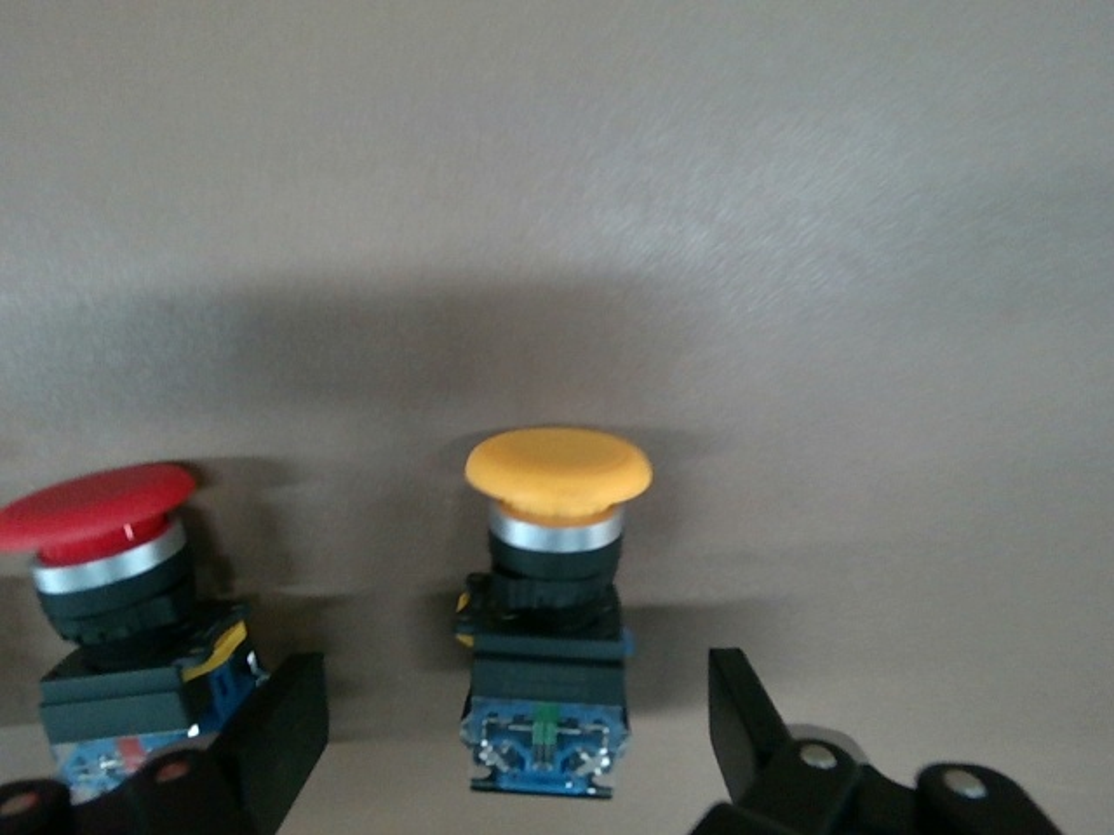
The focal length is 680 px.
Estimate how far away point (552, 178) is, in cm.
15.0
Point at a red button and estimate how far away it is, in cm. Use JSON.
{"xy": [91, 517], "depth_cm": 13.9}
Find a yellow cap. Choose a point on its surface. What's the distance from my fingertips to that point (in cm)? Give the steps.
Where the fingertips would meet: pixel (516, 665), depth ≈ 16.4 cm
Yellow cap: pixel (559, 477), depth ≈ 13.7 cm
Ahead = object depth − fingertip depth = 13.7 − 16.4 = -2.7 cm
Right of the fingertips ≈ 1.1 cm
Down from the fingertips ≈ -4.8 cm
Total distance = √(ahead² + right² + down²) = √((-2.7)² + 1.1² + (-4.8)²) = 5.6 cm
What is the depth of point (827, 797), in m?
0.096
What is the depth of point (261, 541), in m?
0.168
